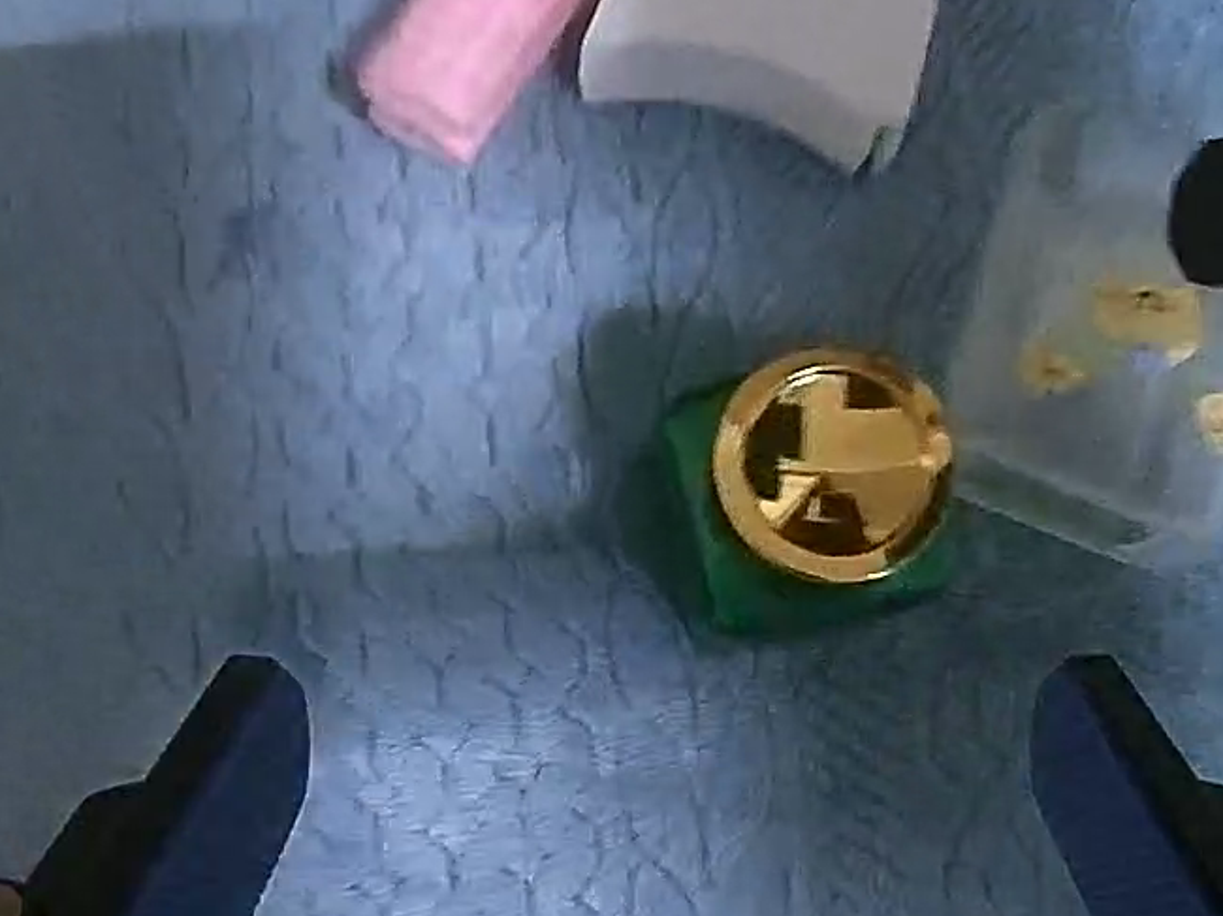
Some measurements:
(1) Is the gold cap at x=826, y=458 thinner than 5.2 centimetres across? Answer yes or no.
Solution: Yes
(2) Without touching the camera, which way should the gold cap at x=826, y=458 be moved sideways so that it's centred horizontally in the frame?
Solution: left
